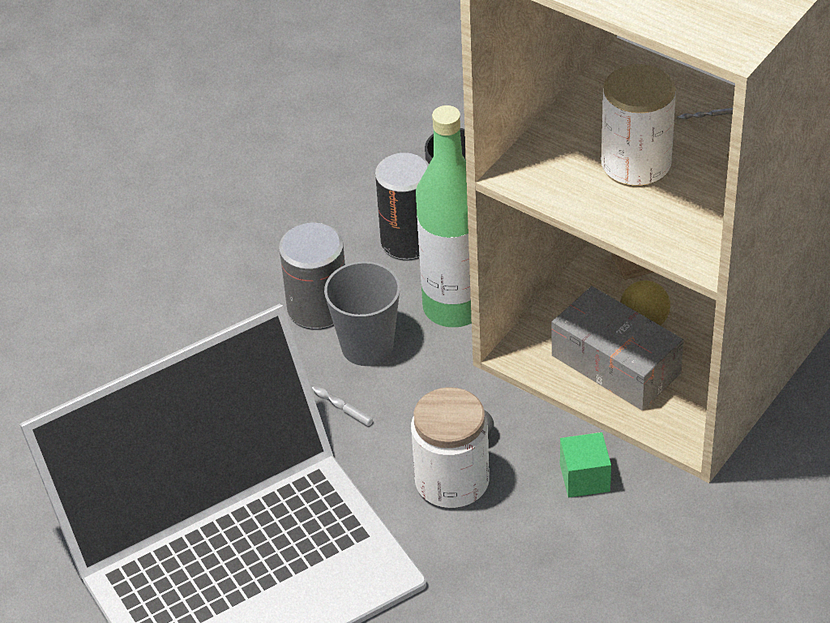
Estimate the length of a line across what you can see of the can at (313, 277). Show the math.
True span: about 12.6 cm
Edges: (308, 223), (319, 328)
Apparent span = sqrt((319 - 308)^2 + (328 - 223)^2) = 106 px
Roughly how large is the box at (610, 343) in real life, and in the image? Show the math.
True span: about 14.6 cm
Edges: (561, 313), (672, 380)
Apparent span = sqrt((672 - 561)^2 + (380 - 313)^2) = 130 px
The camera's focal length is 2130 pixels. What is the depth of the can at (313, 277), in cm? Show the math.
Distance from the camera = focal length * true span / apparent span = 2130 * 12.6 / 106 = 253.2 cm
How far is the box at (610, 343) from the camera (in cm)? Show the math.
Distance from the camera = focal length * true span / apparent span = 2130 * 14.6 / 130 = 239.2 cm
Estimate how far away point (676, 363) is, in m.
2.408
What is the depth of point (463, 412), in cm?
227.0
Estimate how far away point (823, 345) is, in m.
2.469
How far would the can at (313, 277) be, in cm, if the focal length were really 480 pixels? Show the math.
Distance from the camera = focal length * true span / apparent span = 480 * 12.6 / 106 = 57.1 cm
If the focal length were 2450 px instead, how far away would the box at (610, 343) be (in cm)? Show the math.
Distance from the camera = focal length * true span / apparent span = 2450 * 14.6 / 130 = 275.2 cm
